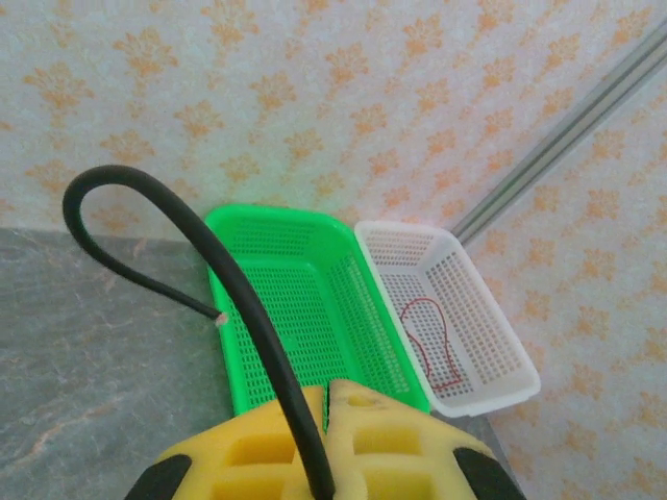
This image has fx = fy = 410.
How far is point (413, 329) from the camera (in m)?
0.76
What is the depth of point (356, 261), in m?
0.67
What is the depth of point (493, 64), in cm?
54.4
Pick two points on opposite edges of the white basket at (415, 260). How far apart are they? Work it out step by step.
Real size ~ 35.3 cm
Opposite edges: (410, 224), (493, 410)
Apparent size = sqrt((493 - 410)**2 + (410 - 224)**2) = 204 px
